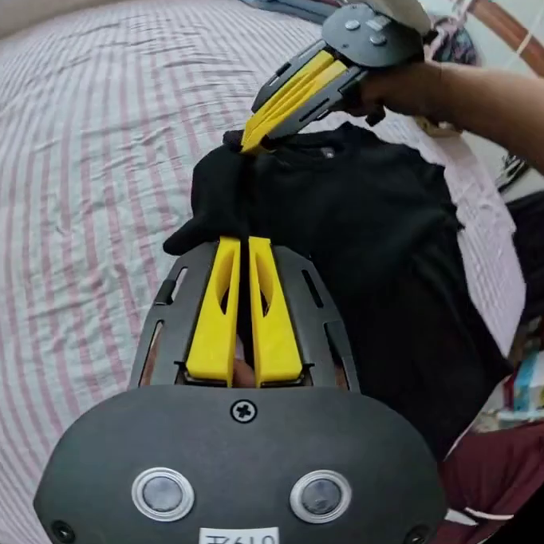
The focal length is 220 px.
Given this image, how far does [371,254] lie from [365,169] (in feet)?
0.618

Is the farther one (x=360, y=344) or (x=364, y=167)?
(x=364, y=167)

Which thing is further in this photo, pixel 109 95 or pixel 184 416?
pixel 109 95

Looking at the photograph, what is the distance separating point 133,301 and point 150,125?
31.2 cm

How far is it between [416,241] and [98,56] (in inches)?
36.12

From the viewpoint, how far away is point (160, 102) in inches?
12.69

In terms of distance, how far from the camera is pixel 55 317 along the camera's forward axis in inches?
8.02

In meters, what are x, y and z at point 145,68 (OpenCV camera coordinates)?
(-0.285, -0.476, 0.328)

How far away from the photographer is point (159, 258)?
269mm

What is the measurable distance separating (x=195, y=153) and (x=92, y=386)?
377 millimetres

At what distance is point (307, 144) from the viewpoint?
37.8 cm

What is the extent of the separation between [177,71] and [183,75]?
0.081 feet

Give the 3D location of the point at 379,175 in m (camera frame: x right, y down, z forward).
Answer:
(0.230, -0.192, 0.417)

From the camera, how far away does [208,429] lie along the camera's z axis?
0.047 m

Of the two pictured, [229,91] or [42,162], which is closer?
[42,162]

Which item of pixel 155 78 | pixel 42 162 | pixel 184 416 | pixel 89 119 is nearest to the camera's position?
pixel 184 416

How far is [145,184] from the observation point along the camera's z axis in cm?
28.6

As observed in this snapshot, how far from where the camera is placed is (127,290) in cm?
24.6

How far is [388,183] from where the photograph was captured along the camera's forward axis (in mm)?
419

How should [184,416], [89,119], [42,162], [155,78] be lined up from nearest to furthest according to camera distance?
[184,416] → [42,162] → [89,119] → [155,78]

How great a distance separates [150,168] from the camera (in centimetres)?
29.4

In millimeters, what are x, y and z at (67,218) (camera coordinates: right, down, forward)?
(-296, -68, 232)

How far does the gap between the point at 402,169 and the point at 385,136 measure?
130 millimetres
